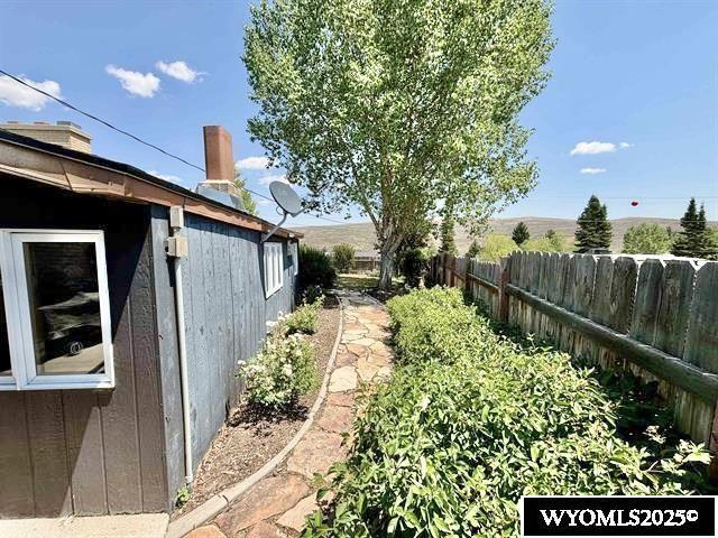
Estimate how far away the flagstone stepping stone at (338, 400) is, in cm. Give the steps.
Edges: (326, 401), (354, 401)
Physical span ~ 40.3 cm
Span in pixels = 354 - 326 = 28 px
Focal length ~ 320 px
Depth = focal length * physical span / span in pixels = 320 * 40.3 / 28 = 460.6 cm
